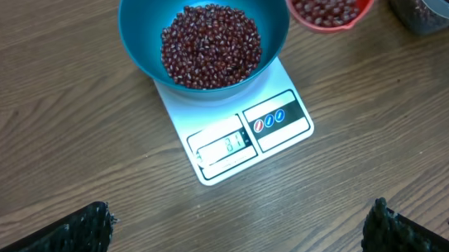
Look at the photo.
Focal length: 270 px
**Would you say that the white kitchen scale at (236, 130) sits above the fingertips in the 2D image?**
yes

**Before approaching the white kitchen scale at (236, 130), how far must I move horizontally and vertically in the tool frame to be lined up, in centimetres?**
left by 0.6 centimetres and down by 7.6 centimetres

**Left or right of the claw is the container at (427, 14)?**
right

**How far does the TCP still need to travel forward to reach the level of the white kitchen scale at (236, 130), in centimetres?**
21.2 centimetres

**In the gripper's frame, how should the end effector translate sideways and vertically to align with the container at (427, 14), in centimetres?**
right by 22.9 centimetres and up by 4.8 centimetres

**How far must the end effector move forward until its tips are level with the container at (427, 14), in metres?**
0.284 metres

